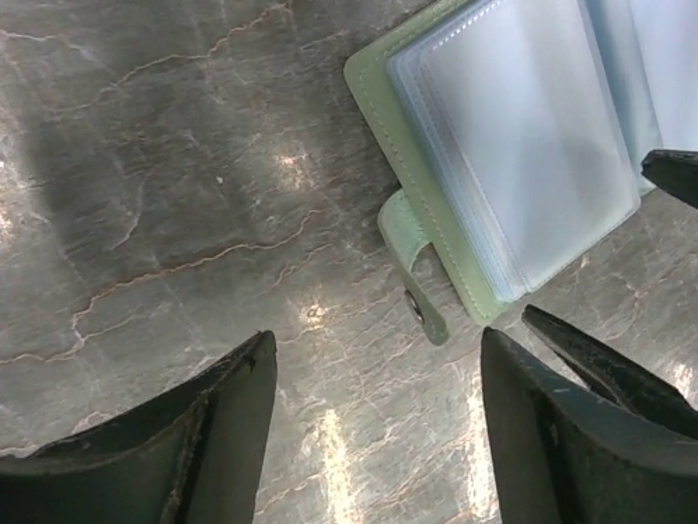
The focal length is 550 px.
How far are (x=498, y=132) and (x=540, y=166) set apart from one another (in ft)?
0.070

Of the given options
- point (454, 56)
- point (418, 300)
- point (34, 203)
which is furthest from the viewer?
point (418, 300)

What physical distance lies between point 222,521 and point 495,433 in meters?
0.064

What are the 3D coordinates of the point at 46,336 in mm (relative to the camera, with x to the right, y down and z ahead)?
(-77, 19, 144)

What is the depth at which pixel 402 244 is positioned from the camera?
17.6 centimetres

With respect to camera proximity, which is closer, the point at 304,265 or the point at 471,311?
the point at 304,265

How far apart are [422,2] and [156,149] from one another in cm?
8.3

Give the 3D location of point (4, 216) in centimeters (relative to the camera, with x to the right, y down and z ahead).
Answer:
(-8.0, -1.1, 13.2)

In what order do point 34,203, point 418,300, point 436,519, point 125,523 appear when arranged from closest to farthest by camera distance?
point 125,523
point 34,203
point 418,300
point 436,519

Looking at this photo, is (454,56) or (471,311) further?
(471,311)

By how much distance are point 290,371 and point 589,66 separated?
0.136m

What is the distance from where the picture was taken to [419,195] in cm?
17.1

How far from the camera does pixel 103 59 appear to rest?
0.130m

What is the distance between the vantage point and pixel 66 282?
0.142 meters

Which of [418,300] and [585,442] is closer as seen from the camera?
[585,442]

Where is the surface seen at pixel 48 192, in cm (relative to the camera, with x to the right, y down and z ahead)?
(-7.1, -1.6, 13.4)

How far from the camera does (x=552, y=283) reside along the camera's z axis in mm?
210

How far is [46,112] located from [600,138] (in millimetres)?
165

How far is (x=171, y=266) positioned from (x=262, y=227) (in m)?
0.027

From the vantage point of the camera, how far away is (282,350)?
173 millimetres

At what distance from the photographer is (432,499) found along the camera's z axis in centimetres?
22.2

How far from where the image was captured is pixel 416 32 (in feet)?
0.509

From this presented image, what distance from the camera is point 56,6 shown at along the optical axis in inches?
4.87
